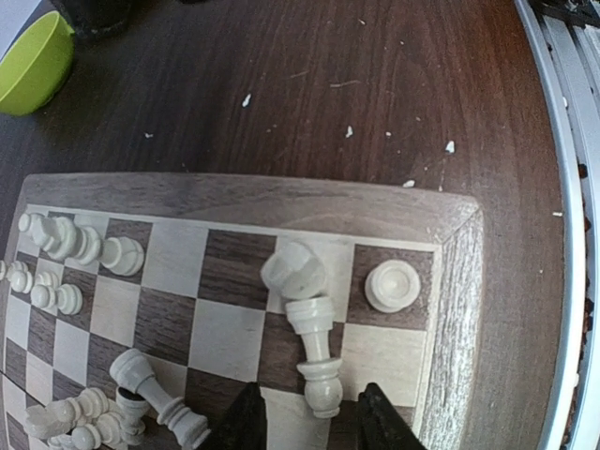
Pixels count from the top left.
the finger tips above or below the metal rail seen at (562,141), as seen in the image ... Below
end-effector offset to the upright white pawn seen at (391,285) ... 0.8 inches right, 1.5 inches up, 0.3 inches forward
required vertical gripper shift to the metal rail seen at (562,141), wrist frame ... 3.1 inches up
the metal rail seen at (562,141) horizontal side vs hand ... Right
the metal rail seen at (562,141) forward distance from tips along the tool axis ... 3.4 inches
